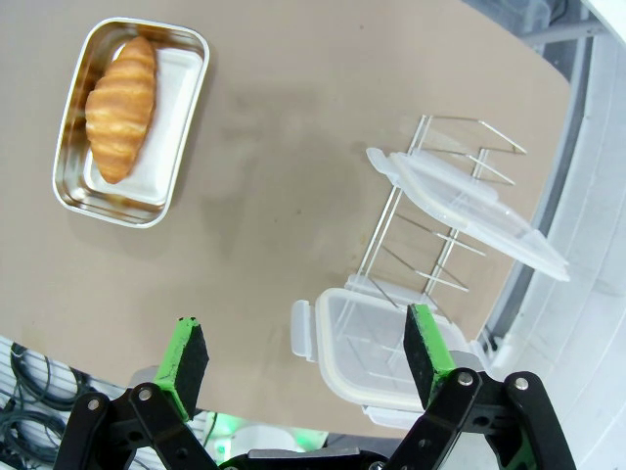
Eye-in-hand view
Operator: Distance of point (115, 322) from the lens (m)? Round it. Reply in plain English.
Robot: The estimated depth of point (115, 322) from the camera is 0.36 meters.
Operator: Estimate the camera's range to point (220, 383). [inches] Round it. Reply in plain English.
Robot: Relative to the camera, point (220, 383) sits at a depth of 16 inches.
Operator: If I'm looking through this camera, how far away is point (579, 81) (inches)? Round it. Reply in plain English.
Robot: In camera coordinates, point (579, 81) has a depth of 52 inches.
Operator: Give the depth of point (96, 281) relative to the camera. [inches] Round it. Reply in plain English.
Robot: In camera coordinates, point (96, 281) has a depth of 14 inches.
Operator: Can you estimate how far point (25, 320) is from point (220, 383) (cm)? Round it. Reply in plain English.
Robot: The distance separating point (220, 383) and point (25, 320) is roughly 27 centimeters.
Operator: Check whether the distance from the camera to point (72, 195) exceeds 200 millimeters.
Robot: Yes.
